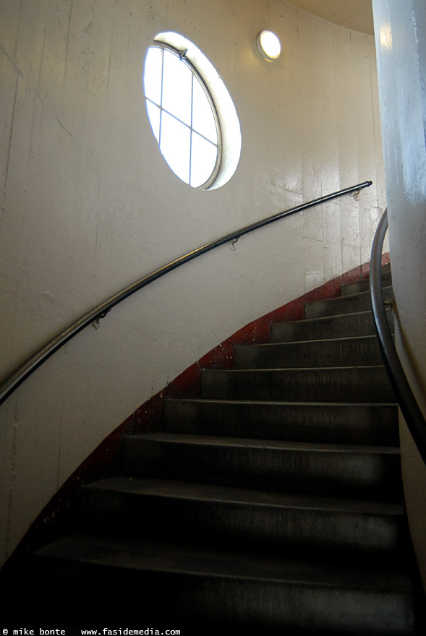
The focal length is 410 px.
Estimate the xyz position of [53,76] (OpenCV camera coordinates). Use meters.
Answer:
(-0.72, -1.10, 1.85)

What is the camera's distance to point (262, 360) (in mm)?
2657

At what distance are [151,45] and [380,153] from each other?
2.50m

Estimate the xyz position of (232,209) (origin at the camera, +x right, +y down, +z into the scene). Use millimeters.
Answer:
(141, -783, 2958)

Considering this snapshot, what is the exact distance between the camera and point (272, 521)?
1489 mm

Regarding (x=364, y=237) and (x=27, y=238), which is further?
(x=364, y=237)

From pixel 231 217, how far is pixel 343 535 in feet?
7.08

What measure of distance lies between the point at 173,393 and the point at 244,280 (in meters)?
1.04

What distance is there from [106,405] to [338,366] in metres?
1.29

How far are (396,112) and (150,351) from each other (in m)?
1.63

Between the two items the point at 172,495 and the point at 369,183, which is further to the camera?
the point at 369,183

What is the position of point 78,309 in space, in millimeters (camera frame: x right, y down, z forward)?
(-620, -38, 1885)

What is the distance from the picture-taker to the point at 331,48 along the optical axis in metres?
3.99

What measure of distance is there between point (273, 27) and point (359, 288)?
2.43 metres

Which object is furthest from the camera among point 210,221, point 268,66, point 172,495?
point 268,66

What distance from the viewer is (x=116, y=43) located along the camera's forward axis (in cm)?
228

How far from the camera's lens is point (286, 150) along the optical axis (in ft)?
11.4

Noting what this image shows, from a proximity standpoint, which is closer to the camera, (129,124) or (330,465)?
(330,465)

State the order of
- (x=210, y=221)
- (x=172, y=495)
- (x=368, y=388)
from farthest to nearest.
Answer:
(x=210, y=221) → (x=368, y=388) → (x=172, y=495)

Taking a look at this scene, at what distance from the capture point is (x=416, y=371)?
1150 millimetres

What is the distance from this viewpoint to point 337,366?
92.0 inches

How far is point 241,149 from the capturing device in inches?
123

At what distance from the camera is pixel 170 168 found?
2559mm
